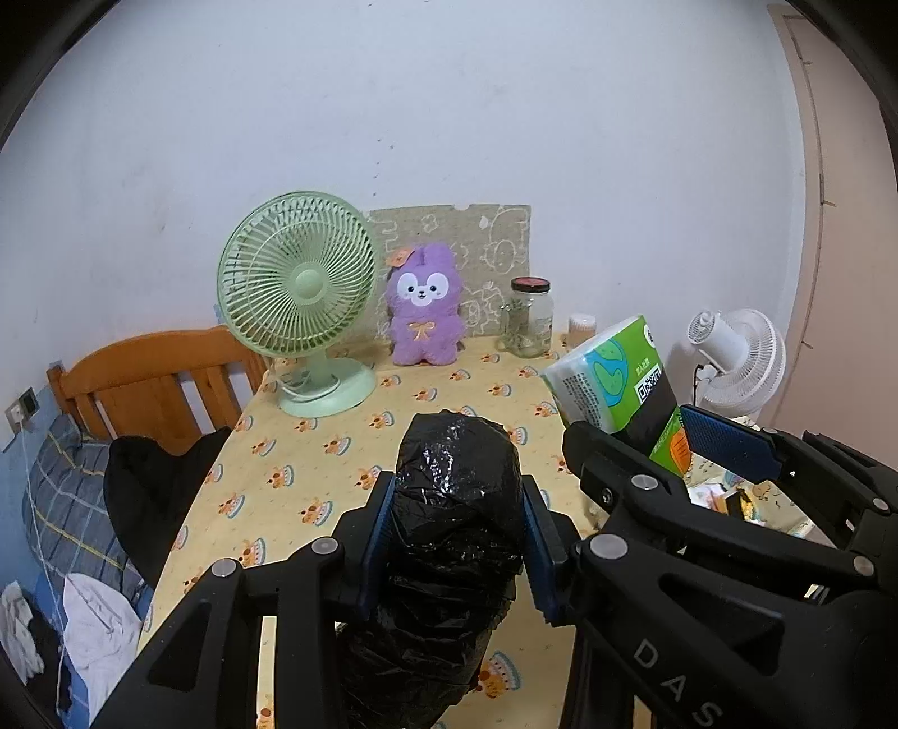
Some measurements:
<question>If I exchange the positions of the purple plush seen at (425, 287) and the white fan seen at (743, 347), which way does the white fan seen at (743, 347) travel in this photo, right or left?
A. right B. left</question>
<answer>B. left</answer>
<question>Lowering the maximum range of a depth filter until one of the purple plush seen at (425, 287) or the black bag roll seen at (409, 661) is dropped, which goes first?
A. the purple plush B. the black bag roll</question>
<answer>A. the purple plush</answer>
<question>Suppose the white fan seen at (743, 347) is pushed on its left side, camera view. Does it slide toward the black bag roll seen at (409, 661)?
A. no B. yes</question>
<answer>A. no</answer>
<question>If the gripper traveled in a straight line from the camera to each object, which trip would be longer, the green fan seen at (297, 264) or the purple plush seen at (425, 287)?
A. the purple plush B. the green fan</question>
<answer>A. the purple plush</answer>
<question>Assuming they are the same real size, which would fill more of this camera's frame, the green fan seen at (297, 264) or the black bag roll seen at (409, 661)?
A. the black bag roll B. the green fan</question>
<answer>A. the black bag roll</answer>
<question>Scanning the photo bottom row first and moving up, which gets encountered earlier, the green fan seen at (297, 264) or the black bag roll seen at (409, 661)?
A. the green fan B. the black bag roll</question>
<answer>B. the black bag roll</answer>
